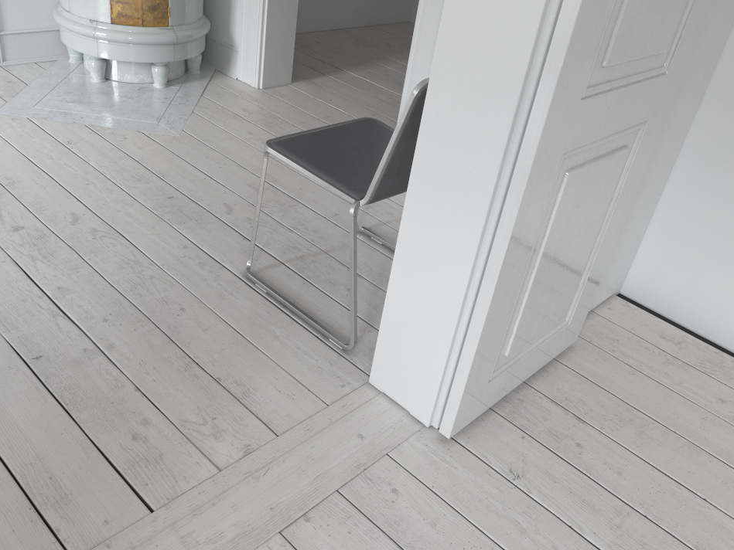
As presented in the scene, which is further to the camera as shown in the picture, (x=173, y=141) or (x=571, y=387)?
(x=173, y=141)

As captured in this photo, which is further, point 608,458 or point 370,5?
point 370,5

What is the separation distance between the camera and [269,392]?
1.80 metres

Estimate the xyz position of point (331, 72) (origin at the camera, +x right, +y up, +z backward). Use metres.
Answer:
(-0.22, 1.23, -4.18)

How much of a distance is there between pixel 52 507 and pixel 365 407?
76cm

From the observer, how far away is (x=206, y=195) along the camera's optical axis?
2643 mm

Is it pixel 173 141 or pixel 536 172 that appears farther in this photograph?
pixel 173 141

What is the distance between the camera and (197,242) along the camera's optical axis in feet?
7.71

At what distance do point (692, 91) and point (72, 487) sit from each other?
196 centimetres

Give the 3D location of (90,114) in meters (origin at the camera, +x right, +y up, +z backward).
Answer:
(-1.27, 0.73, -3.12)

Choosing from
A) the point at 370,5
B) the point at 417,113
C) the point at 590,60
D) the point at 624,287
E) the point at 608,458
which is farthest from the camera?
the point at 370,5

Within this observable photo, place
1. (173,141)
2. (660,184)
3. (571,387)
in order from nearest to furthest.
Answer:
(571,387) < (660,184) < (173,141)

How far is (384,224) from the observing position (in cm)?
266

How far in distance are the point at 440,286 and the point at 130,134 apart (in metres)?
1.98

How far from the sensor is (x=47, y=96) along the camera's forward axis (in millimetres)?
3226

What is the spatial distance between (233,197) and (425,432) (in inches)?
52.3

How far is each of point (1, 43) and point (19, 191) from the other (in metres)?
1.43

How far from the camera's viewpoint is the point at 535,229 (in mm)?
1479

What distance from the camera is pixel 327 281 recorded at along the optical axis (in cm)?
227

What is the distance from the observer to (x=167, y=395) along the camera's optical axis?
173cm

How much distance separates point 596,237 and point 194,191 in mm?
1544

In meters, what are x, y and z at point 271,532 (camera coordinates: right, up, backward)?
(-0.20, -0.54, -1.45)

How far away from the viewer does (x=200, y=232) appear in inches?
94.8
